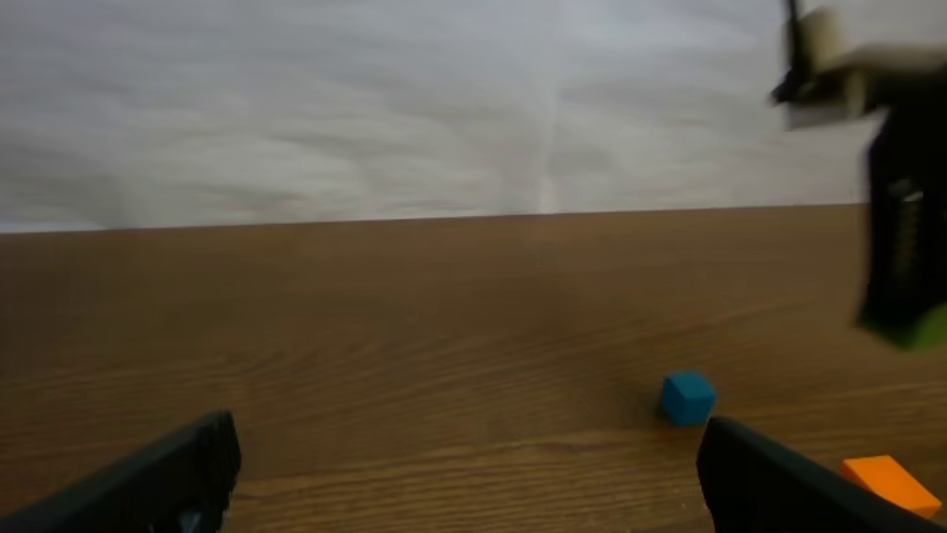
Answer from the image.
Lateral offset direction of the small blue cube at column 688, row 394 relative to the TCP: left or right?
=> Right
Say whether the arm needs to shift left or right to align with the orange cube at column 876, row 473.
=> Right
How far ahead of your fingertips is the orange cube at column 876, row 473, counting only the way the gripper faces in cm?
=> 10.4 centimeters
